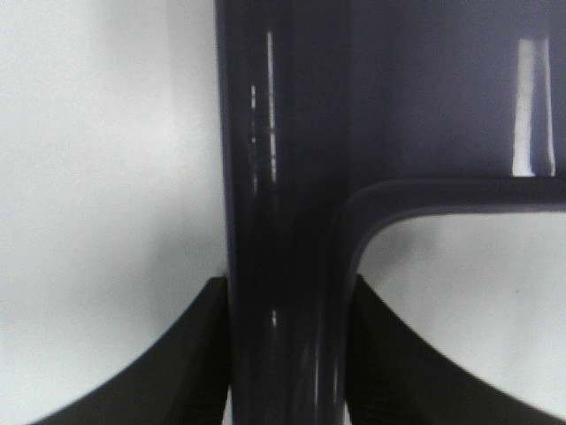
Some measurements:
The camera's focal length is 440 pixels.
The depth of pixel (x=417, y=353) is 0.080 metres.
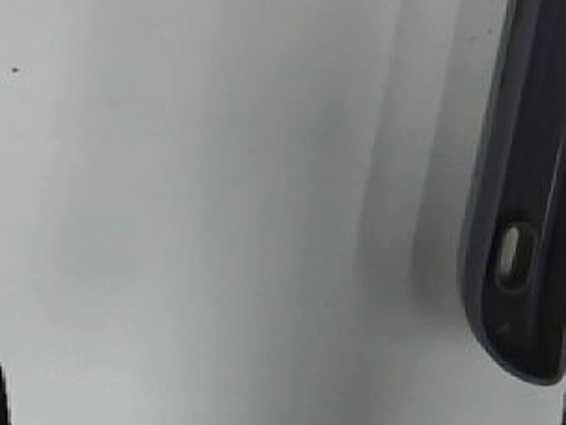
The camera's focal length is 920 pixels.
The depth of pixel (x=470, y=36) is 0.302 metres.
